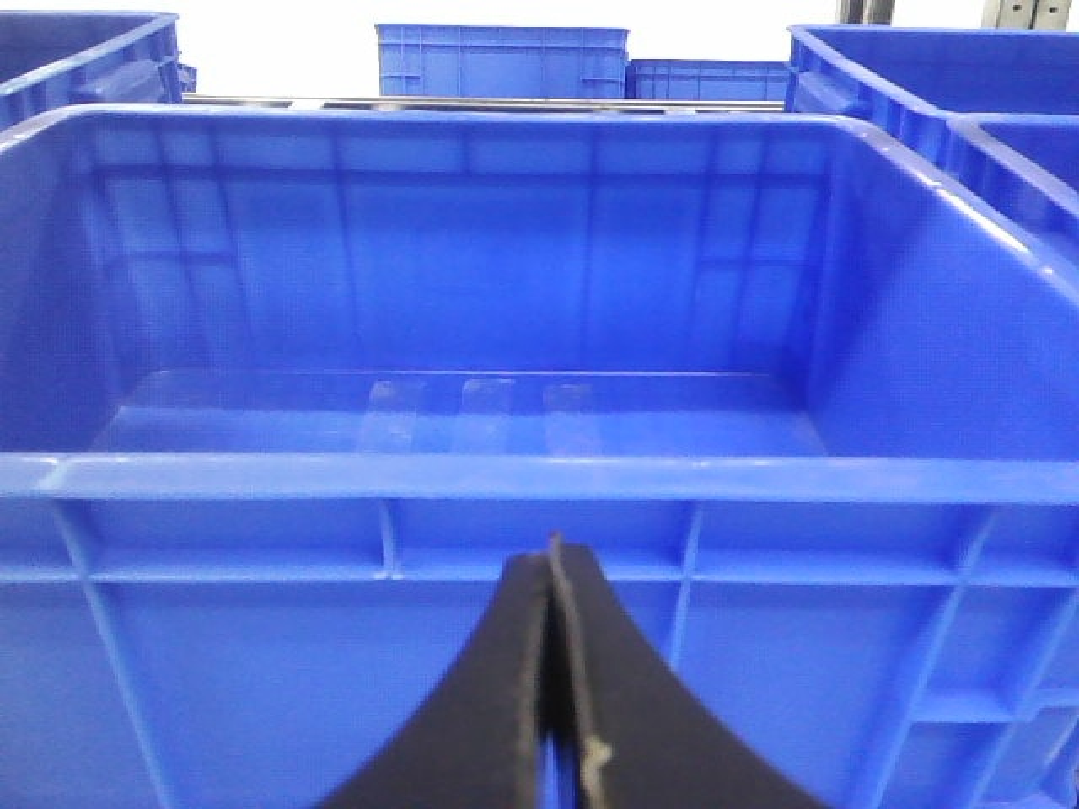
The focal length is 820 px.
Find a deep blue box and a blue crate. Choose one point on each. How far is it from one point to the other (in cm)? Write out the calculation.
Deep blue box: pixel (125, 42), depth ≈ 57.0 cm
Blue crate: pixel (425, 59), depth ≈ 115.7 cm
Gap in the image plane ≈ 25.1 cm
Depth gap = 115.7 - 57.0 = 58.7 cm
Distance = √(gap in the image plane² + depth gap²) = √(25.1² + 58.7²) = 63.8 cm
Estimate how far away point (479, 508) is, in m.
0.173
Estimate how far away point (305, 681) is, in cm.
20.4
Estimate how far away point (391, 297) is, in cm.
46.9
